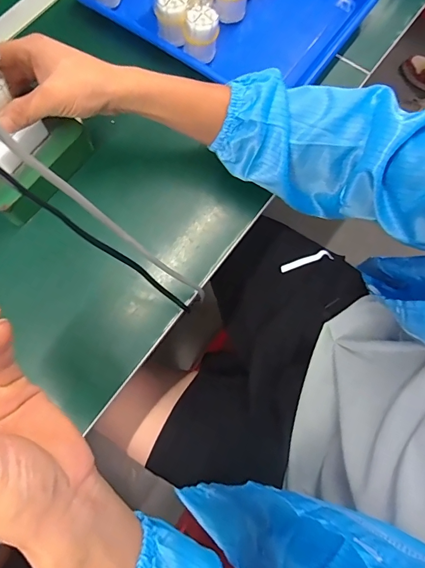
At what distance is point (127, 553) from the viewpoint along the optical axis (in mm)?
268

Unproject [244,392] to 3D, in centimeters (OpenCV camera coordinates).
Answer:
(4.1, 14.5, 58.6)

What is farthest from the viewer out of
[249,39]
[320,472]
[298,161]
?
[249,39]

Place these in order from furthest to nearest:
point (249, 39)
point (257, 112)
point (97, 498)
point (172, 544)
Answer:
point (249, 39), point (257, 112), point (172, 544), point (97, 498)

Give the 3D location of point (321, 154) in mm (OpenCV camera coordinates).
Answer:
(98, -121, 358)

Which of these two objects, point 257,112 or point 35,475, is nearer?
point 35,475

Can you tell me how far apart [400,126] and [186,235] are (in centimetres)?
21.8

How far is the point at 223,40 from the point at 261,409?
0.51 m

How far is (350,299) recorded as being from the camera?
54.2cm

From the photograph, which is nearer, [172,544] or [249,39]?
[172,544]

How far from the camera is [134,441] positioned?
1.789 feet

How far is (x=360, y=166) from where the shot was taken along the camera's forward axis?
34.0cm

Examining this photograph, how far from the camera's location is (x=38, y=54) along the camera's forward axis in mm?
302

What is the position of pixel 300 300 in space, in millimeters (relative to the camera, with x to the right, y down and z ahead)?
(115, 17, 555)

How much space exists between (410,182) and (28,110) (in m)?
0.33

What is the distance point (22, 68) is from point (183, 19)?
0.20 m

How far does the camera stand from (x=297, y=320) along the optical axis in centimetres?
55.7

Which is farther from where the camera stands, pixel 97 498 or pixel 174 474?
pixel 174 474

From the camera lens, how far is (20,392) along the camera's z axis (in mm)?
257

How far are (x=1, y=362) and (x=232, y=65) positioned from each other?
497 millimetres

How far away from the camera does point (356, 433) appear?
0.43m

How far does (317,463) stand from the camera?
1.601 ft

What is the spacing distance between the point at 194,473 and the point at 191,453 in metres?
0.02
